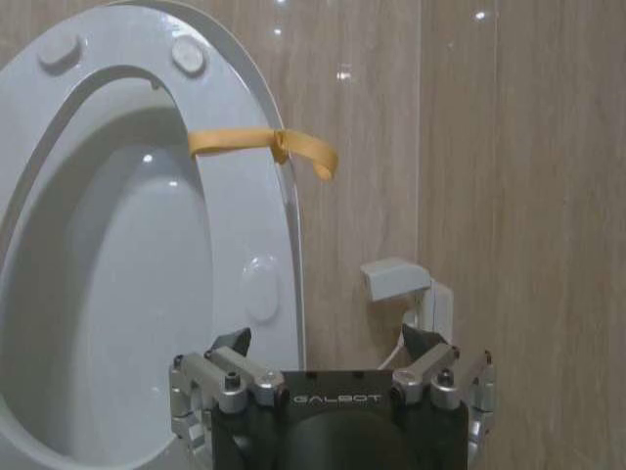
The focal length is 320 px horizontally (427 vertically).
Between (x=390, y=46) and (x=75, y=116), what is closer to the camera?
(x=75, y=116)

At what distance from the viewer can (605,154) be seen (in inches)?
12.49

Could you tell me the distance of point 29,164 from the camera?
30.3cm

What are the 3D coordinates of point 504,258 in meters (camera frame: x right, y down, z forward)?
(0.283, 0.023, 0.467)

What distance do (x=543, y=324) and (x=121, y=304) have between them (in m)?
0.52

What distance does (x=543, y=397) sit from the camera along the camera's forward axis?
396mm

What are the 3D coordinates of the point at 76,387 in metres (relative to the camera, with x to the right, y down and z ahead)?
(-0.259, 0.122, 0.335)

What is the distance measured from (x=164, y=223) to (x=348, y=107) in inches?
16.80

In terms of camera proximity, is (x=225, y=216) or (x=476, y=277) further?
(x=476, y=277)

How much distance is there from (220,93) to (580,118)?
0.40 meters

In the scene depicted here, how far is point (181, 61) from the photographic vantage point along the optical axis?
34.4 cm

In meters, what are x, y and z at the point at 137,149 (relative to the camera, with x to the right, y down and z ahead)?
(-0.216, -0.080, 0.377)

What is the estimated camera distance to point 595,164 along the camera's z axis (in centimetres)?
32.9

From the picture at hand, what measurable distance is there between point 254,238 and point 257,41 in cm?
46.8

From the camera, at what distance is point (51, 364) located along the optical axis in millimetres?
321

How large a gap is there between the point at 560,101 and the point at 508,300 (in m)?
0.21

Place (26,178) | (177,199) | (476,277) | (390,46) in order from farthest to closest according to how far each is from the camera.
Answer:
1. (390,46)
2. (476,277)
3. (177,199)
4. (26,178)

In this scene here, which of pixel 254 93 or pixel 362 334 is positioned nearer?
pixel 254 93

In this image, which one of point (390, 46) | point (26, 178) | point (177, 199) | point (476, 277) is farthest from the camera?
point (390, 46)

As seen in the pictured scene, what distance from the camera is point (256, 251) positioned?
0.999 feet

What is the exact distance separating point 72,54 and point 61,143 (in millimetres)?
73

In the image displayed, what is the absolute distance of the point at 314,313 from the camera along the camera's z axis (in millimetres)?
641

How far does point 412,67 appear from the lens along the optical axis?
68.2cm
